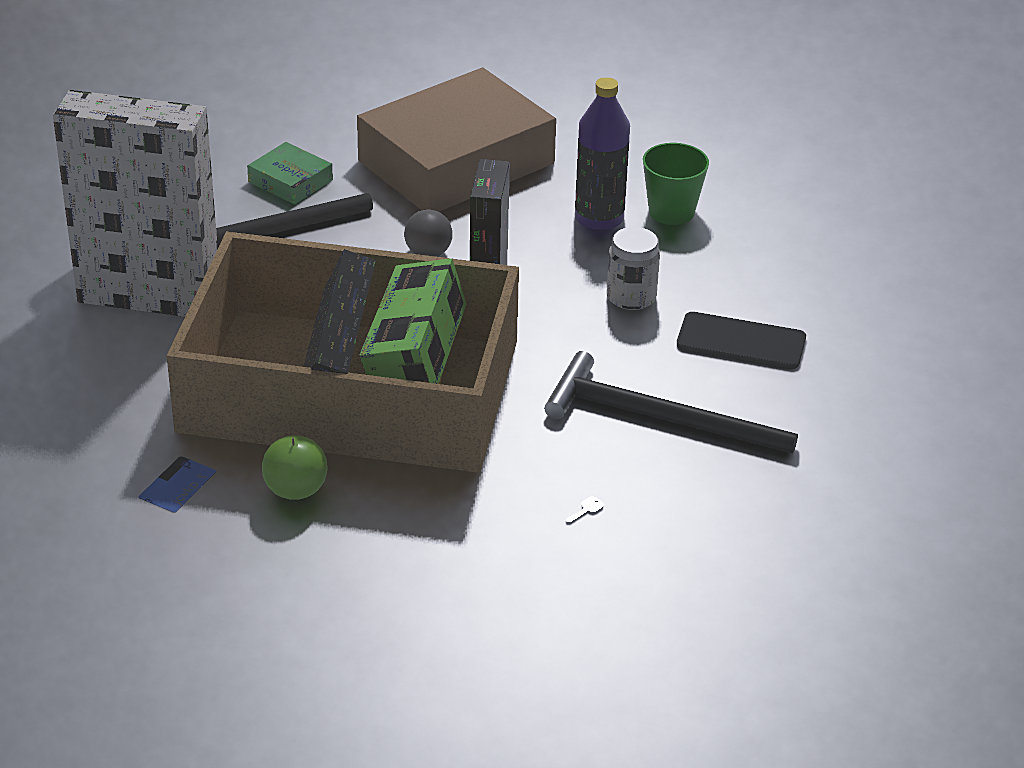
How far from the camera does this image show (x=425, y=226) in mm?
2894

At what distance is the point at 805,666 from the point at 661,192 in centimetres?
84.0

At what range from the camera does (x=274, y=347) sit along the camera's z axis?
9.108 ft

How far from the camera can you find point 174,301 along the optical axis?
9.227ft

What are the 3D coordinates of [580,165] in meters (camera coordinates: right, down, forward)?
(0.093, -0.298, 2.954)

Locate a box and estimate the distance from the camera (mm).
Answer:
(340, 314), 2591 mm

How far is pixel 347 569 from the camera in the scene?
8.101ft

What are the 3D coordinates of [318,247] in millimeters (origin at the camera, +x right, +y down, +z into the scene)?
(-245, -173, 2748)

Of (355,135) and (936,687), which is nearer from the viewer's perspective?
(936,687)

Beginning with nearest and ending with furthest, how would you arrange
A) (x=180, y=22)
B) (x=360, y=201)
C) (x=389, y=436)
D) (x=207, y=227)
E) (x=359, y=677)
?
(x=359, y=677) < (x=389, y=436) < (x=207, y=227) < (x=360, y=201) < (x=180, y=22)

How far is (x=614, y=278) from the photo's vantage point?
9.296 ft

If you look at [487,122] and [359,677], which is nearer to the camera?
[359,677]

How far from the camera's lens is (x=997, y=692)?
2344 mm

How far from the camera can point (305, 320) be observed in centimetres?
282.1

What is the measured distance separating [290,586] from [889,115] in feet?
4.28

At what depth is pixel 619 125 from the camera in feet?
9.54

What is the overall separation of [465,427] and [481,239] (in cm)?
32.1

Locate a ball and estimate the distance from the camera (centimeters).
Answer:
(428,233), 289.3 centimeters

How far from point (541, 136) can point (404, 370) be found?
2.072 ft
